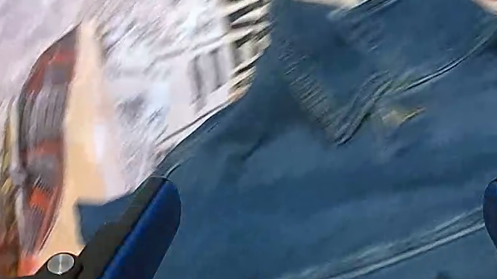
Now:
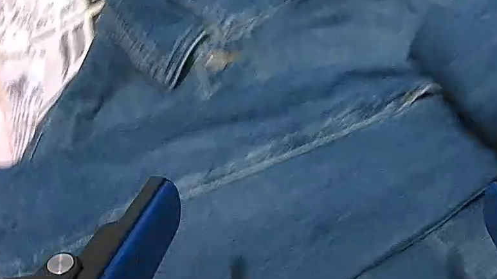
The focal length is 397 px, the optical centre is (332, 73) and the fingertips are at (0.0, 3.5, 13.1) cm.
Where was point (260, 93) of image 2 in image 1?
[440, 156]
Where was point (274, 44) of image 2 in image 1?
[449, 104]
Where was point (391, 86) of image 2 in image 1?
out of view
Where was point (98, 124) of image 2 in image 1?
[250, 170]
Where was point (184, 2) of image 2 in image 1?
[360, 49]
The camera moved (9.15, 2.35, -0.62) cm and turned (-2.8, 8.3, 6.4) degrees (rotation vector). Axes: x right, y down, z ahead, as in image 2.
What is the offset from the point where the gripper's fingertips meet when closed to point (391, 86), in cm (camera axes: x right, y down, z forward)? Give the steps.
In image 1: out of view, so can't triangulate
Estimated depth ≈ 27.5 cm
Right of the camera = (x - centre x) × depth / focal length = (391 - 332) × 27.5 / 397 = 4.1 cm
Down from the camera = (y - centre y) × depth / focal length = (86 - 73) × 27.5 / 397 = 0.9 cm
Offset = (right, down, depth) - fingertips = (4.1, 0.9, 27.5) - (0.0, 3.5, 13.1) = (4.1, -2.6, 14.4) cm
If I closed now, would that point be between the fingertips? no
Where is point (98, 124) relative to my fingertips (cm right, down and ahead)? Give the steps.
In image 1: (250, 170)
Lens distortion: too large to triangulate
Estimated depth ≈ 25.9 cm
Right of the camera ≈ -17.6 cm
Down from the camera ≈ 3.9 cm
Offset = (right, down, depth) - fingertips = (-17.6, 3.9, 25.9) - (0.0, 3.5, 13.1) = (-17.6, 0.4, 12.8) cm
If I closed now, would that point be between the fingertips? no
